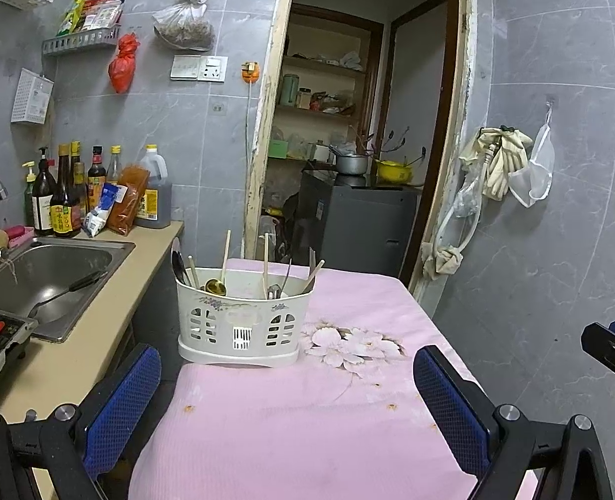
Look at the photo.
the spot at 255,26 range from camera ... 0.770 m.
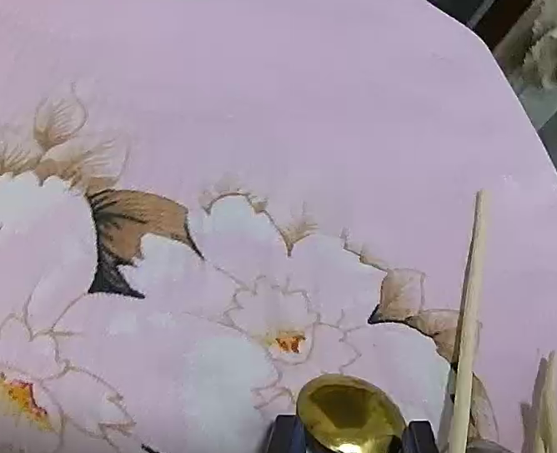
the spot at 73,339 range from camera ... 0.113 m.
